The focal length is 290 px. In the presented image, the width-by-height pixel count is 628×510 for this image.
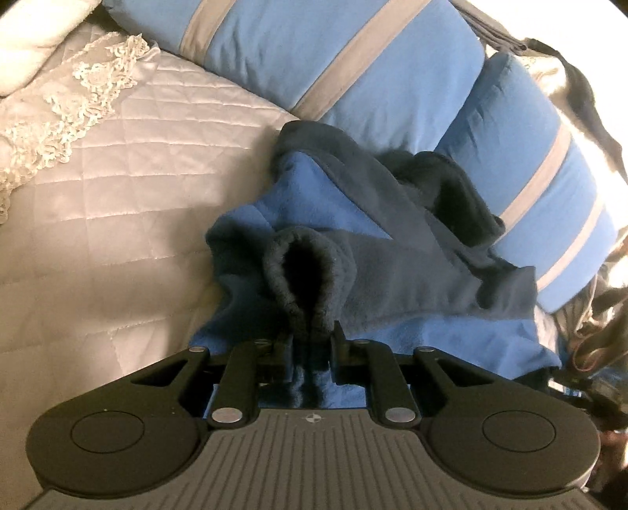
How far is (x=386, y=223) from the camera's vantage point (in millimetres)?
265

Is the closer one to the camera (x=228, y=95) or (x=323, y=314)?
(x=323, y=314)

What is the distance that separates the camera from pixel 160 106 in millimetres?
261

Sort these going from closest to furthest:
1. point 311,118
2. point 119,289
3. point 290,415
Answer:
point 290,415
point 119,289
point 311,118

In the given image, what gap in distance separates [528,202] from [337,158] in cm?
40.1

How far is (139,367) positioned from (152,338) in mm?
20

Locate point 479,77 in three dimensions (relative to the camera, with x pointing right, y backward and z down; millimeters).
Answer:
(276, -352, -307)

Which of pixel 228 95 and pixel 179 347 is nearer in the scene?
pixel 179 347

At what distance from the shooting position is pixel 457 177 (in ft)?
1.082

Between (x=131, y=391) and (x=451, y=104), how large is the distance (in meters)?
0.486

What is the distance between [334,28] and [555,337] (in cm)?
82.7

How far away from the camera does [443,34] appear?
0.976 feet

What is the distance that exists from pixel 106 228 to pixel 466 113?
0.493 metres

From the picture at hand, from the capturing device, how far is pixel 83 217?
16.0cm

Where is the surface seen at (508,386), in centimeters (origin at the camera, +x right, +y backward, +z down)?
(5.4, -6.2, 3.4)

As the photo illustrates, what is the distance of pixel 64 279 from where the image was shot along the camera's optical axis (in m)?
0.133

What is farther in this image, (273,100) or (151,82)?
(273,100)

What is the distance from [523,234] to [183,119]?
1.934ft

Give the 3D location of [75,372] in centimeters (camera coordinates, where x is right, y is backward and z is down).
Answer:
(-13.1, -11.2, 6.0)

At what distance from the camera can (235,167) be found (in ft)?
0.902

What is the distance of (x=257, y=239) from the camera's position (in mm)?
180

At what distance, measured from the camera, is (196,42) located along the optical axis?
11.47 inches

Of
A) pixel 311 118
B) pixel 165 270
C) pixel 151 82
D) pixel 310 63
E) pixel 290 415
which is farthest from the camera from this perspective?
pixel 311 118
